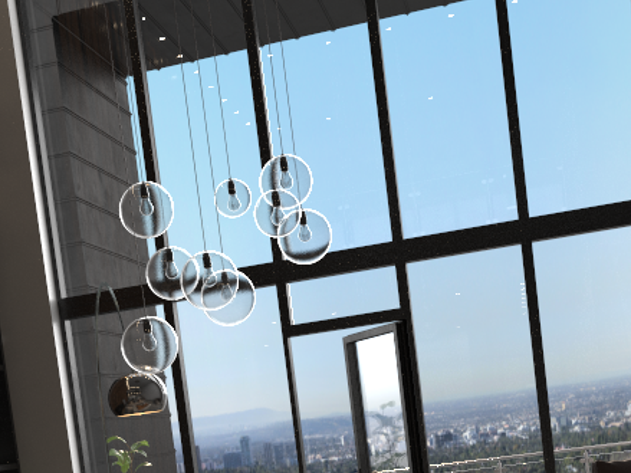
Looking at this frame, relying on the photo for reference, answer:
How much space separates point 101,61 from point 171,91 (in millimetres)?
594

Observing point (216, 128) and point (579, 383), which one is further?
point (216, 128)

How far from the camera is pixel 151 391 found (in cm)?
658

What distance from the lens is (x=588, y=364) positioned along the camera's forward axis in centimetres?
898

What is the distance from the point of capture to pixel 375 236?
9334 millimetres

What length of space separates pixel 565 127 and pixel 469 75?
75 centimetres

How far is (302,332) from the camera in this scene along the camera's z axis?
9225 mm

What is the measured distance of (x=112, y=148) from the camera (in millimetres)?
9737

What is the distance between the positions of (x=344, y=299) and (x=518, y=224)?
4.22 ft

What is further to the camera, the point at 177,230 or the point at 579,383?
the point at 177,230

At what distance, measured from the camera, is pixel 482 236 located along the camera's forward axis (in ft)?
29.9

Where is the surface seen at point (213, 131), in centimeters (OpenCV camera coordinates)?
(-75, -74, 962)

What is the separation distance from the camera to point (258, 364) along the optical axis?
30.7ft

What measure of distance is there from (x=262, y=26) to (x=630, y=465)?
4164mm

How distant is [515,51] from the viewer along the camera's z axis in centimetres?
934

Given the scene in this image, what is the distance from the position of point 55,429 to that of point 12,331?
2.64 ft

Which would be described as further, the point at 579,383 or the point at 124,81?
the point at 124,81

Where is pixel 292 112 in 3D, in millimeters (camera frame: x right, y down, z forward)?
(-178, -850, 9547)

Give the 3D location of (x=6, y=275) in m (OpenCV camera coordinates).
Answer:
(-2.30, 0.26, 9.48)

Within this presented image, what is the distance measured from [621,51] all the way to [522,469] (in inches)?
112

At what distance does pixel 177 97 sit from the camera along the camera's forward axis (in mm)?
9701
